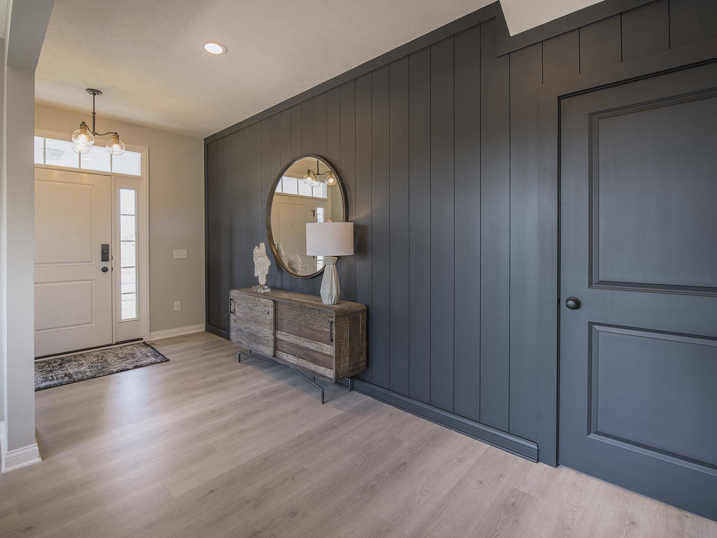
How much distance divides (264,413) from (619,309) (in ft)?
7.16

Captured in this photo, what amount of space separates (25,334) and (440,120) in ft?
8.85

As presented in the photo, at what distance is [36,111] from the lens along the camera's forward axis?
351 cm

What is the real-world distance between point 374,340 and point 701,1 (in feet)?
8.06

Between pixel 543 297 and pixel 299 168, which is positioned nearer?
pixel 543 297

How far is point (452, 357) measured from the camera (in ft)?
7.87

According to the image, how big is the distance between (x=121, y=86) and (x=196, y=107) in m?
0.69

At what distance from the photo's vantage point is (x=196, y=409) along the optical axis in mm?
2565

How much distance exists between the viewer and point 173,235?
179 inches

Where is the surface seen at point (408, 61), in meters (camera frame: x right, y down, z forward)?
(0.34, -1.44, 2.58)

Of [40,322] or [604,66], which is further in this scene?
[40,322]

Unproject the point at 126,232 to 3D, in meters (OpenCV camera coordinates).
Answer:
(-2.71, -0.42, 4.16)

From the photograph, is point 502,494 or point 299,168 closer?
point 502,494

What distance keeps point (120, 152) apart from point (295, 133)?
1.82 metres

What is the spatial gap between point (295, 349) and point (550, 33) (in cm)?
259

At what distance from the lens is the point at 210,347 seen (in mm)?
4111

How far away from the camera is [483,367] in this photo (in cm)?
226

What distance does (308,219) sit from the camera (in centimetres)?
337

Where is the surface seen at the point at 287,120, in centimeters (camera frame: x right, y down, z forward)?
(-69, -144, 356)

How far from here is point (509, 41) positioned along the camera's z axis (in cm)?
209

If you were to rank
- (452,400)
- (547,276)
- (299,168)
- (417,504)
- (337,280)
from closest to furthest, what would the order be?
(417,504), (547,276), (452,400), (337,280), (299,168)

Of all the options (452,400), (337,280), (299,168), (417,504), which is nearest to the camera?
(417,504)

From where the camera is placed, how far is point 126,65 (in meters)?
2.78
